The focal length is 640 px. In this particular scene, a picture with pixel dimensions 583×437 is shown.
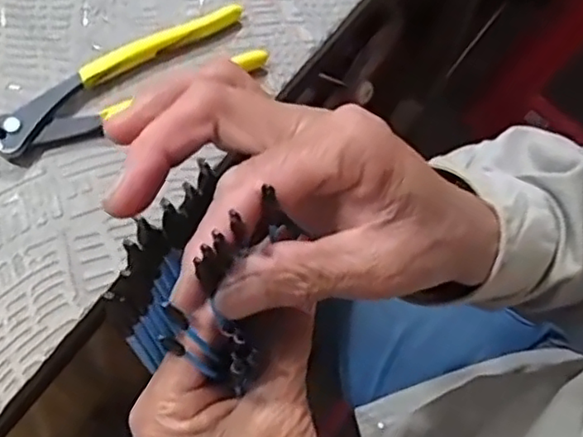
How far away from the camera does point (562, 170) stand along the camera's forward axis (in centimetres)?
30.6

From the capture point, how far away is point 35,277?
0.354 meters

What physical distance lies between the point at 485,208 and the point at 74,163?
239mm

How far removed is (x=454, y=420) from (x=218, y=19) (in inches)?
12.48

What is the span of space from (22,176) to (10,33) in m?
0.102

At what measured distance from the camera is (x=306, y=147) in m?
0.202

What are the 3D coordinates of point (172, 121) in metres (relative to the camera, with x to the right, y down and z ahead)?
(-0.038, -0.030, 0.203)

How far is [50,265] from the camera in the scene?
1.169 feet

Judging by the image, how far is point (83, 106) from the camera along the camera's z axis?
387 millimetres

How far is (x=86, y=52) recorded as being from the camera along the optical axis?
403mm

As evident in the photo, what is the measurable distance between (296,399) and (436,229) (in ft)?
0.248

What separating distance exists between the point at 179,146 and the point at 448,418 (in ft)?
1.107

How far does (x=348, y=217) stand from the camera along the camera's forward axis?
215 mm

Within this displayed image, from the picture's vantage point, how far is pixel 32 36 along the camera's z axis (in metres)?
0.409

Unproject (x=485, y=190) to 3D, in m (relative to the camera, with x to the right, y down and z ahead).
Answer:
(0.079, -0.011, 0.265)

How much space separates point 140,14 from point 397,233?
0.279 meters

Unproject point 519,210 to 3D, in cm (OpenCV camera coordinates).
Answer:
(9.4, -0.3, 26.7)

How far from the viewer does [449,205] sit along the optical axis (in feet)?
0.745
